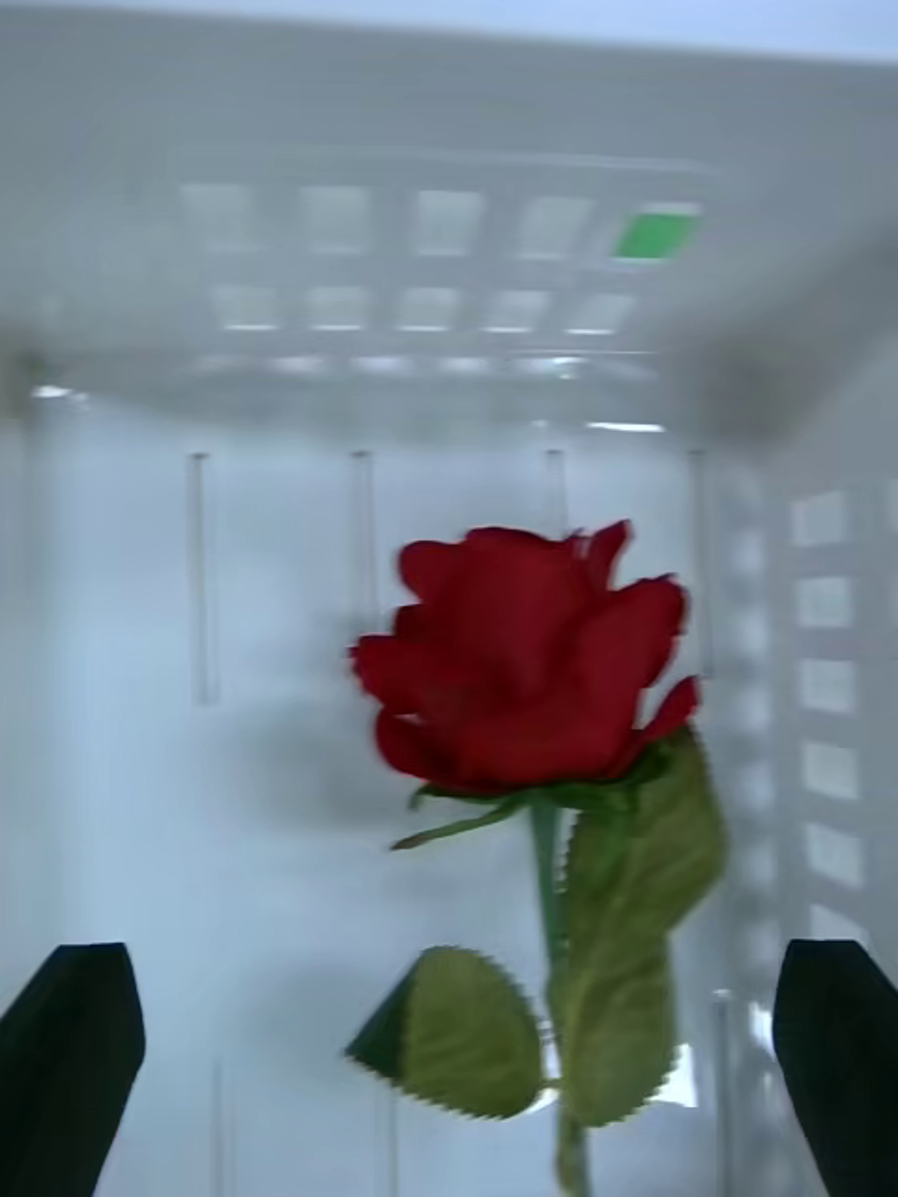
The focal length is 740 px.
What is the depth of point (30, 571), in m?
0.212
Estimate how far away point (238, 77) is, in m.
0.124
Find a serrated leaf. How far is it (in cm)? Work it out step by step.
Position in the image: (618, 1033)
Edge pixels: (618, 951), (618, 1119)
Span in the image = 1119 - 951 = 168 px
True span ≈ 3.5 cm
Distance = focal length * true span / span in the image = 740 * 3.5 / 168 = 15.4 cm
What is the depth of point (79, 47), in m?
0.118
